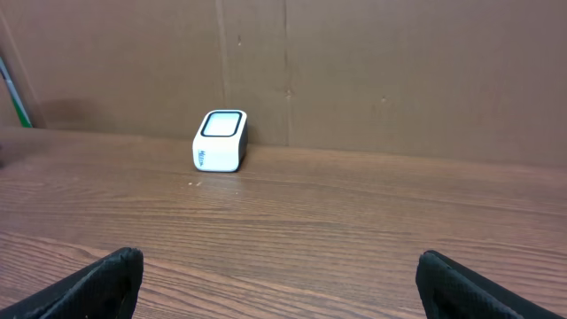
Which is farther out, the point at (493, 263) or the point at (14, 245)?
The point at (14, 245)
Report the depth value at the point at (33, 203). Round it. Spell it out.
Forty-seven centimetres
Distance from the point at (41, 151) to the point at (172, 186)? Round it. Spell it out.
Forty-two centimetres
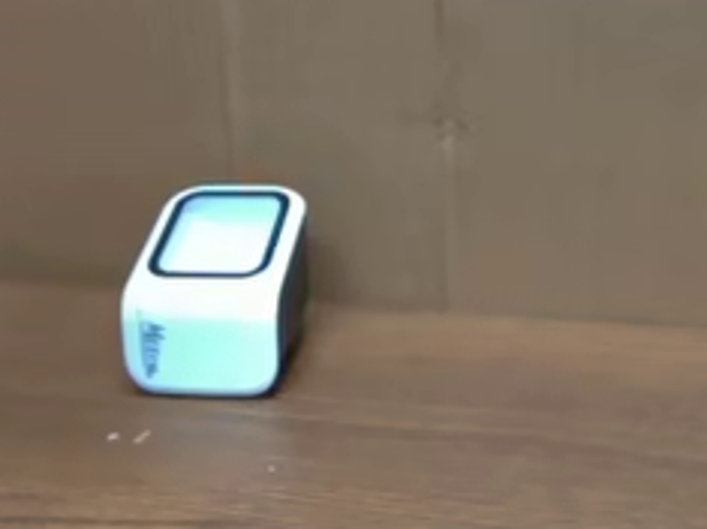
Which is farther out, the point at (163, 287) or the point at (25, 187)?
The point at (25, 187)
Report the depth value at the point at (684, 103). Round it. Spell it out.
Fifty-six centimetres
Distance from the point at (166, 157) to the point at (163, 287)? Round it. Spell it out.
Seventeen centimetres
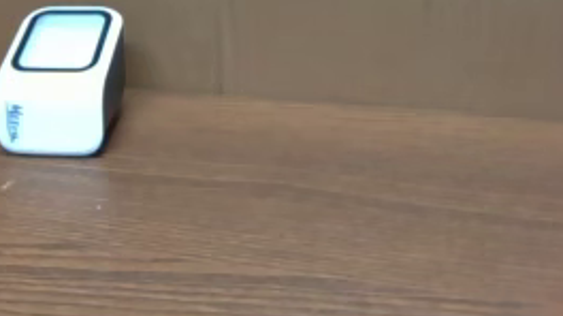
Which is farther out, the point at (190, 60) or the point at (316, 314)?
The point at (190, 60)
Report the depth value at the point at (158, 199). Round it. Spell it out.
Forty-nine centimetres
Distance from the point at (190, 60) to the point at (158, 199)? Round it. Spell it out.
Twenty centimetres
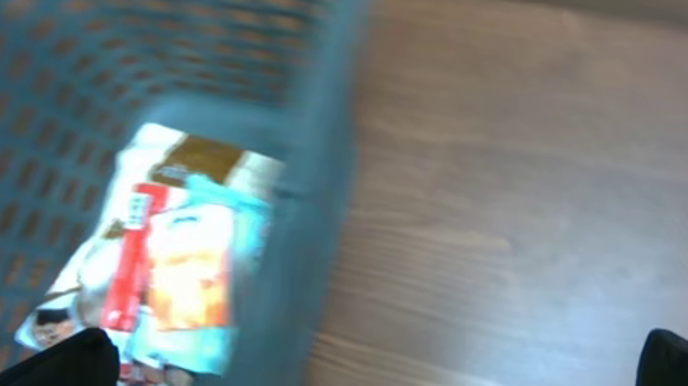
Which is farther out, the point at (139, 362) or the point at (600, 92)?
The point at (600, 92)
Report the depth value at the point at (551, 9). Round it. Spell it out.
Fifty centimetres
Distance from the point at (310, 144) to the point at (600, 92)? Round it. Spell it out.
Thirty-nine centimetres
